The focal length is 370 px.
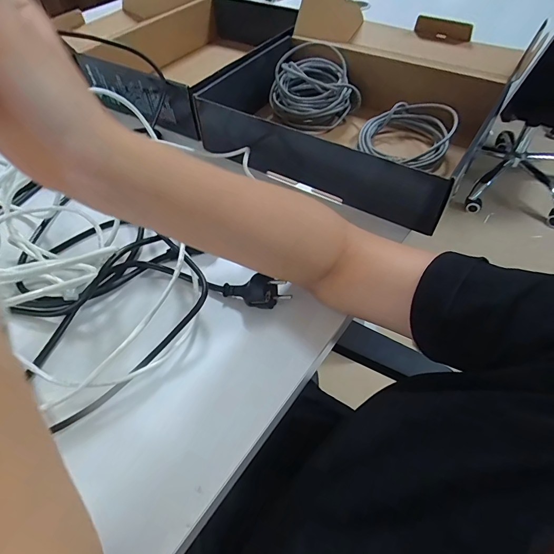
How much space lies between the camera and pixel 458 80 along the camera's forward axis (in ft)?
1.642

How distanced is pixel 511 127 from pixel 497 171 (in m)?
0.356

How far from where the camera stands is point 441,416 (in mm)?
250

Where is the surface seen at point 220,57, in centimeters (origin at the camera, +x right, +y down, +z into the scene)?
(-11.7, -46.0, 78.4)

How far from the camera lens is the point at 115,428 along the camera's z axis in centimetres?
29.0

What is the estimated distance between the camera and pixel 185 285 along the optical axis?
0.385m

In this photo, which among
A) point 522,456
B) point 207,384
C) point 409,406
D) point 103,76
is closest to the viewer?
point 522,456

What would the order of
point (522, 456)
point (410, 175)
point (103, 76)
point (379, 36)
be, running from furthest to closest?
point (379, 36)
point (103, 76)
point (410, 175)
point (522, 456)

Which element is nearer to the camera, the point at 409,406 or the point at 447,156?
the point at 409,406

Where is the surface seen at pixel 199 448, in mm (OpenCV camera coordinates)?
(-59, 131, 287)

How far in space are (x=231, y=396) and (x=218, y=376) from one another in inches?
0.84

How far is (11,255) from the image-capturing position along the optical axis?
41.0 centimetres

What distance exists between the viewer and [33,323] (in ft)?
1.185

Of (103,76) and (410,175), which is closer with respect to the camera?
(410,175)

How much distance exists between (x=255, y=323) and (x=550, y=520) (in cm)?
23.8

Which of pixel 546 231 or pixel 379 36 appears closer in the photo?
pixel 379 36

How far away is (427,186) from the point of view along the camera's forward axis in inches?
15.06

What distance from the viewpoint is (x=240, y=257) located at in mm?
296

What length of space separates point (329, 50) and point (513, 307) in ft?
1.521

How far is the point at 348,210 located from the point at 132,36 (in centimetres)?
62.3

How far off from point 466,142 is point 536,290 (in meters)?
0.391

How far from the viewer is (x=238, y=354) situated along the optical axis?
33.3 cm

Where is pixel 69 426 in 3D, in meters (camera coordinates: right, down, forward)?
(-0.161, 0.116, 0.291)
